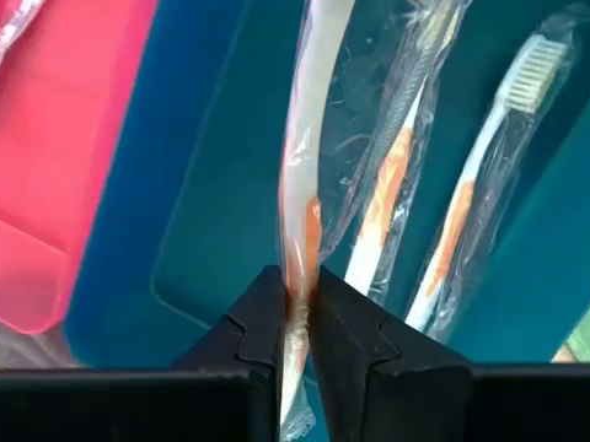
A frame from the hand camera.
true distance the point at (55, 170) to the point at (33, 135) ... 2.5 cm.
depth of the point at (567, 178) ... 17.3 cm.
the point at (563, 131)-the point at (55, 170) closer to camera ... The point at (563, 131).
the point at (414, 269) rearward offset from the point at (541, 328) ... 5.7 cm.
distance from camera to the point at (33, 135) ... 23.8 cm.
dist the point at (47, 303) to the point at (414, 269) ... 20.1 cm.
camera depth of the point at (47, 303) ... 21.4 cm.
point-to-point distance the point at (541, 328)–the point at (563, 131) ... 8.7 cm.
